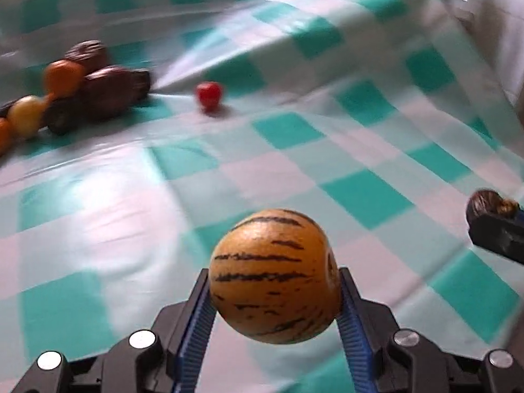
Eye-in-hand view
> Imagine sliding the teal-and-white checked plastic cloth at pixel [367, 117] to where the yellow striped melon at pixel [273, 268] is: how far left/right, up/down and forward/back does it go, by the camera's axes?
a) right by 10.3 cm, then down by 11.0 cm, then back by 25.7 cm
b) right by 10.3 cm, then up by 11.0 cm, then back by 25.7 cm
c) left by 10.3 cm, then down by 11.0 cm, then back by 25.7 cm
d) left by 10.3 cm, then up by 11.0 cm, then back by 25.7 cm
c)
> If a person carried the yellow striped melon to the cherry tomato at pixel [208, 93], would they be moving it farther from the camera or closer to the camera?
a) farther
b) closer
a)
> choose one, left or right: which side of the teal-and-white checked plastic cloth at pixel [367, 117] is the cherry tomato at pixel [208, 93] on in the picture?
a) left
b) right
a)
> Does the yellow striped melon measure narrower than 6 cm?
a) No
b) Yes
b)
> Choose down or up: on screen, which way is the cherry tomato at pixel [208, 93] from the yellow striped melon?
a) up
b) down
a)
